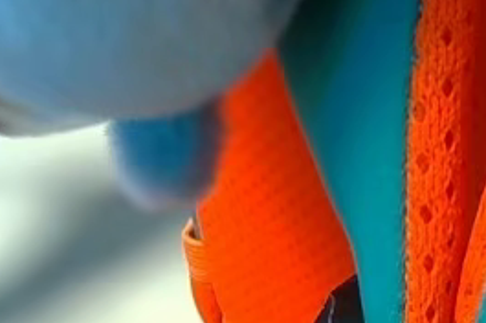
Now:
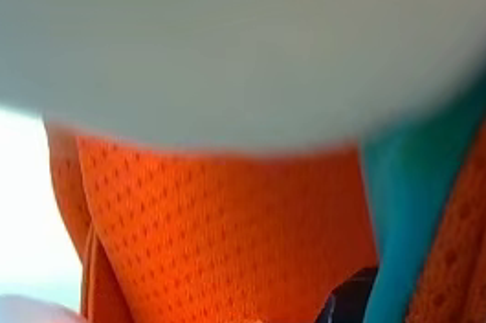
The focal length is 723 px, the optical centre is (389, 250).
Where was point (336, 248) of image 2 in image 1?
out of view
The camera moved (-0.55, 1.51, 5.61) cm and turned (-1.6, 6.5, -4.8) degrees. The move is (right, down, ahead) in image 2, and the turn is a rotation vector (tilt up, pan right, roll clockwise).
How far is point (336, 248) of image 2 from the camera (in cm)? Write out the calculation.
Match in image 1: out of view, so can't triangulate
Depth ≈ 13.2 cm
